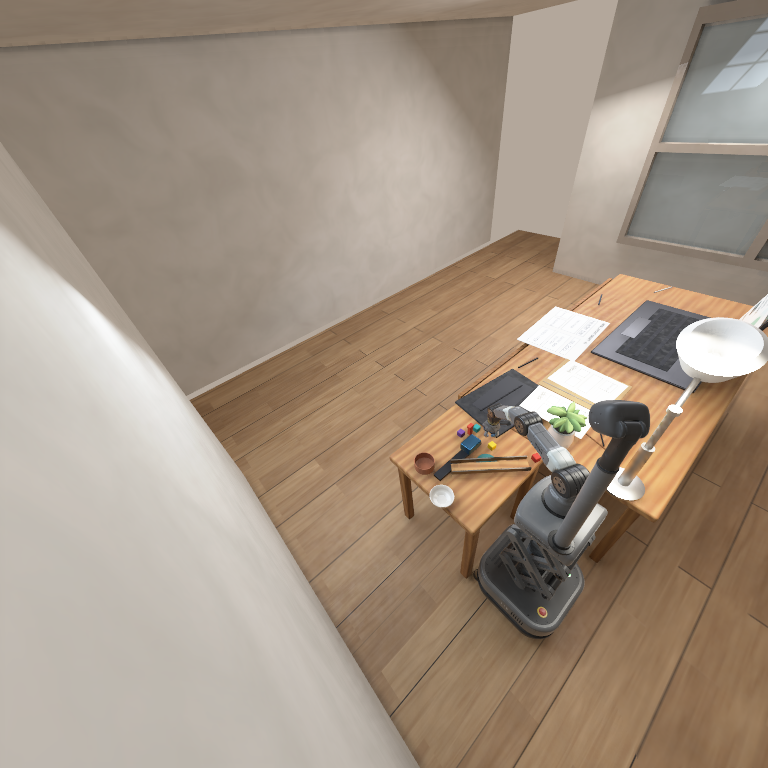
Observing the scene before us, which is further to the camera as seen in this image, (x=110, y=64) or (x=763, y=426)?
(x=763, y=426)

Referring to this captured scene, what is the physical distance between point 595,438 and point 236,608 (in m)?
1.919

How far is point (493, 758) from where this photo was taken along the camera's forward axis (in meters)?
1.501

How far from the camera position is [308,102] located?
308.6 cm

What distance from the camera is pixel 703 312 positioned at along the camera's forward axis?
2517 mm

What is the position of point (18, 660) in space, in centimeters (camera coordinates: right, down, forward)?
(-16.3, 12.3, 14.7)

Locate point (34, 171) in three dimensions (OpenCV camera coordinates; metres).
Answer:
(-2.373, -1.443, 2.241)

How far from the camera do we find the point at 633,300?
2737mm

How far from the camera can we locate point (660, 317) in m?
2.492

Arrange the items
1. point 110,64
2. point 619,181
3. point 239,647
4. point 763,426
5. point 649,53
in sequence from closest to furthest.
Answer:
point 239,647 < point 110,64 < point 763,426 < point 649,53 < point 619,181

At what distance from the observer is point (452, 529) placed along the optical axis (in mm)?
2267

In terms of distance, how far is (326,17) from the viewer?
2.500m

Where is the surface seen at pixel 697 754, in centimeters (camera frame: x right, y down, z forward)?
(137.2, 162.1, 144.4)

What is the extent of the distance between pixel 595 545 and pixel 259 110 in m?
4.257

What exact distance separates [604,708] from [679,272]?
13.630 feet

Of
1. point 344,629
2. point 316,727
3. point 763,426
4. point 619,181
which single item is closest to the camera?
point 316,727

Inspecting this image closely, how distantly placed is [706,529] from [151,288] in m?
4.594

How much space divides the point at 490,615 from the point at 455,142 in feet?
17.016

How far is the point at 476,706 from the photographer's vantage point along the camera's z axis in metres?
1.628

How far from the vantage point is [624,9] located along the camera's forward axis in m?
3.029

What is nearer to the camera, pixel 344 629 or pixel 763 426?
pixel 344 629

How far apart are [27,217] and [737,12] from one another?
4707 mm

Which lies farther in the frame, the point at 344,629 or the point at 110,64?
the point at 110,64
